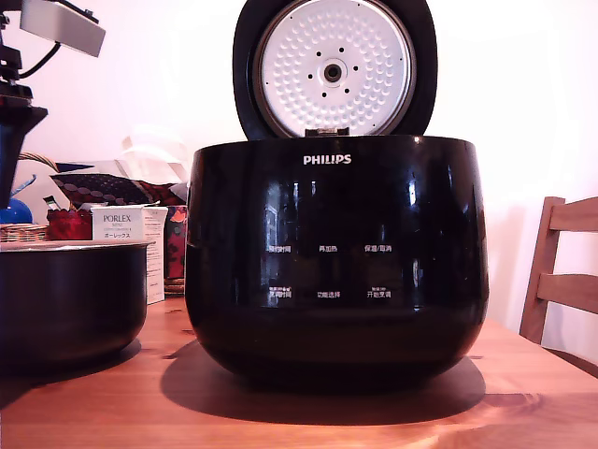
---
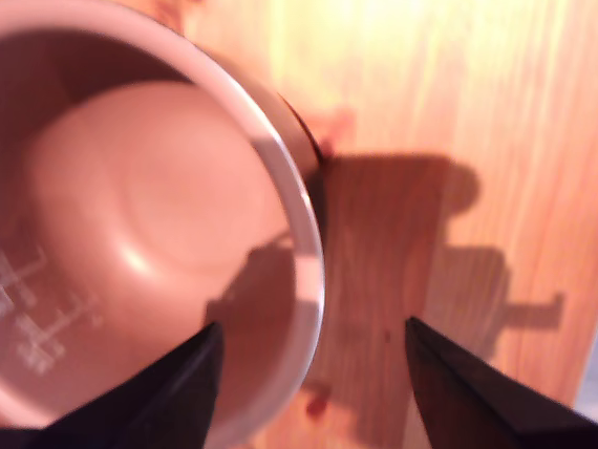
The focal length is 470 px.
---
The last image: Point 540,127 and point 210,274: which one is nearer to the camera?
Point 540,127

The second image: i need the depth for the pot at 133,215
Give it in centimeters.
Roughly 27.4 centimeters

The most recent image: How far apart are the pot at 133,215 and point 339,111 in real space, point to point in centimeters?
Roughly 13.1 centimeters

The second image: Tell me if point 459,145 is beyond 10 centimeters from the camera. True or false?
True

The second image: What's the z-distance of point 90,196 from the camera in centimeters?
Roughly 26.2 centimeters

